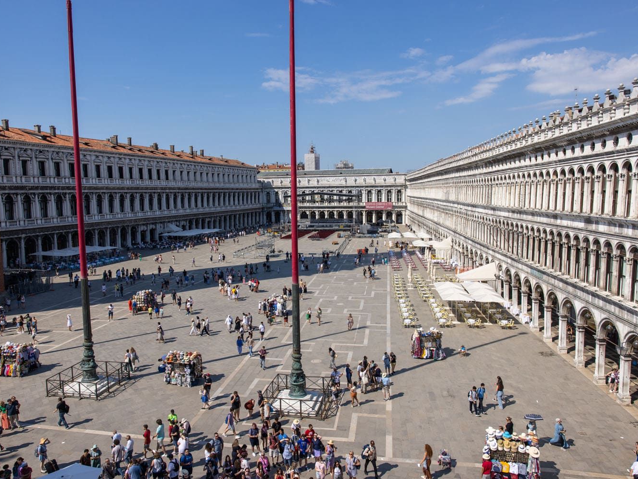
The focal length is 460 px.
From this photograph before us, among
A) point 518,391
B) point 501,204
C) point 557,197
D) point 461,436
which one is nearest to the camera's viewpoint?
point 461,436

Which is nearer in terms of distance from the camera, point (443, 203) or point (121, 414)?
point (121, 414)

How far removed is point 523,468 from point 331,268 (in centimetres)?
3907

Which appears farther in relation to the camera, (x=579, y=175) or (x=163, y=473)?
(x=579, y=175)

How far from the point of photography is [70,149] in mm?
55983

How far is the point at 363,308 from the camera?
3363 cm

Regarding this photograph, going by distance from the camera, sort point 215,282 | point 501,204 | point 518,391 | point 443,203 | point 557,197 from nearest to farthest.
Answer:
point 518,391, point 557,197, point 501,204, point 215,282, point 443,203

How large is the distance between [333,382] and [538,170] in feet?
59.6

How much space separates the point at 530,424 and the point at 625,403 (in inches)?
229

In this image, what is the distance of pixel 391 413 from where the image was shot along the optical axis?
57.6ft

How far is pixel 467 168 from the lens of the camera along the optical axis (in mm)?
47107

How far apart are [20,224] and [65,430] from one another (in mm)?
40772

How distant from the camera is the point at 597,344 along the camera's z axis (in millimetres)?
20228

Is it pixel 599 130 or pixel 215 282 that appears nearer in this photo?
pixel 599 130

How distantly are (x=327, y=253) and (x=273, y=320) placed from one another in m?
25.2

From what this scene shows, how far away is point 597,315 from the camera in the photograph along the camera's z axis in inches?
797

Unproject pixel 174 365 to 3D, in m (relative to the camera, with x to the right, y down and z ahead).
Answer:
(-6.32, 5.49, 20.26)

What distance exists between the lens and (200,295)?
125 feet

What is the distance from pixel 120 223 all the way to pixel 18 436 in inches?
2078

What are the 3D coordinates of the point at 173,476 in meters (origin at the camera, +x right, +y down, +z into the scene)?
(-4.15, 6.76, 13.21)

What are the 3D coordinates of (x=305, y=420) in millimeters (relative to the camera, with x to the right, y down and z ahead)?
(-497, 6654, 17074)

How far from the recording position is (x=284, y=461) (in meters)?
14.3

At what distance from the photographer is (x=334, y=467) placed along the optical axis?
1326 cm
